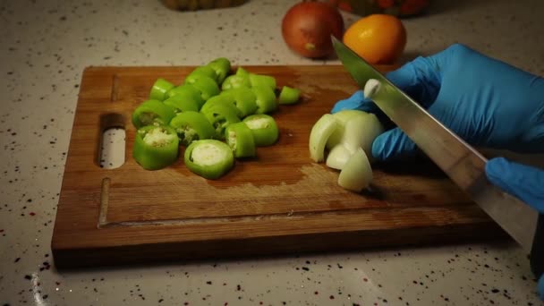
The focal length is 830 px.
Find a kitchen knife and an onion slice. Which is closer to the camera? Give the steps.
Kitchen knife: pixel (448, 153), depth ≈ 63.4 cm
Onion slice: pixel (321, 136), depth ≈ 69.8 cm
Comparison: 63.4 < 69.8
Closer: kitchen knife
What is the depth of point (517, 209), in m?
0.592
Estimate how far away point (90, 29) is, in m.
0.944
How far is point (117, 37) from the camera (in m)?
0.932
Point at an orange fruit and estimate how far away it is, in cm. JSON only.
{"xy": [377, 38], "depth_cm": 83.4}
